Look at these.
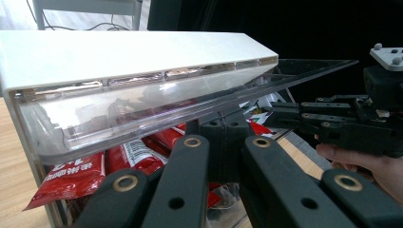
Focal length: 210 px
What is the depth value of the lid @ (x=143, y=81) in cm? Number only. 15.0
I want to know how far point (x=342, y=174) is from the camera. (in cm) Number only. 6.1
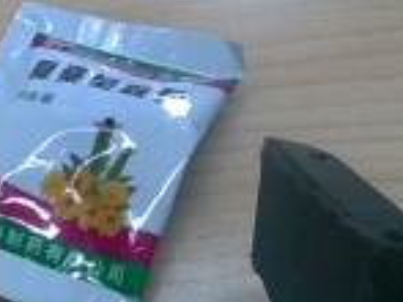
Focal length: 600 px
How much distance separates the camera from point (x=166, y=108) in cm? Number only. 14.7
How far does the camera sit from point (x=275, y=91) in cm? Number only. 16.5
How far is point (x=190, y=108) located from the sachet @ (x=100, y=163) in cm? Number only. 2.6
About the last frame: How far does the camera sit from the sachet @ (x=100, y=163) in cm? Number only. 13.8
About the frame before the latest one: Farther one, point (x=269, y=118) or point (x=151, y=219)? point (x=269, y=118)
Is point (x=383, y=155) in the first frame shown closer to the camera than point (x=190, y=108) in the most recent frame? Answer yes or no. No.
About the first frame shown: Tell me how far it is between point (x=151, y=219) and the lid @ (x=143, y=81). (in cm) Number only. 11.8
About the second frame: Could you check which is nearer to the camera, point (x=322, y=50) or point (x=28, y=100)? point (x=28, y=100)
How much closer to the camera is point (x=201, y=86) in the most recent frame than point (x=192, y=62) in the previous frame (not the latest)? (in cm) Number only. 2.8
